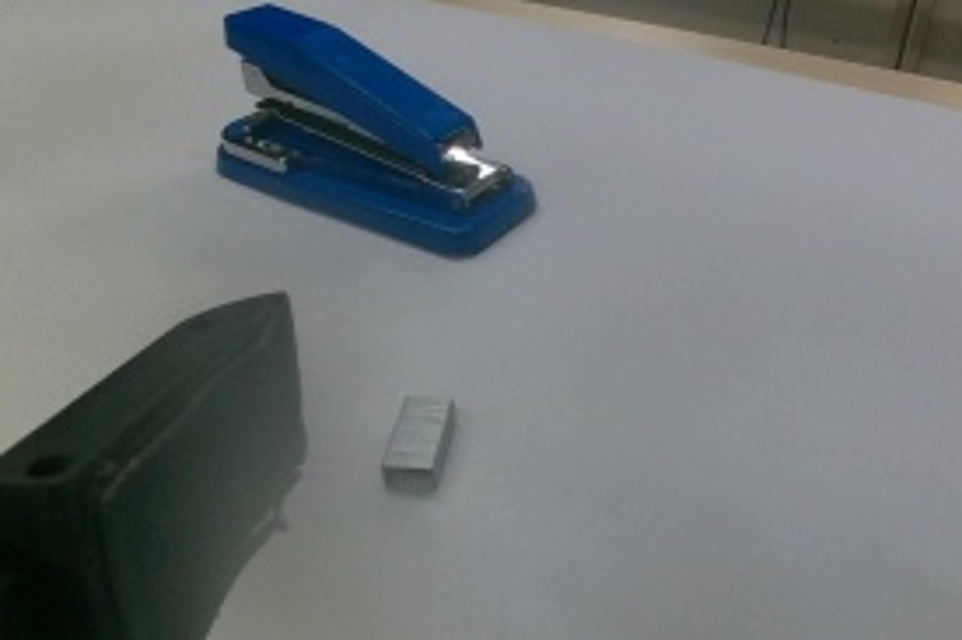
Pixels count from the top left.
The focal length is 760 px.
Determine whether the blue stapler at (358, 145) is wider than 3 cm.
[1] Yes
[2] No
[1] Yes

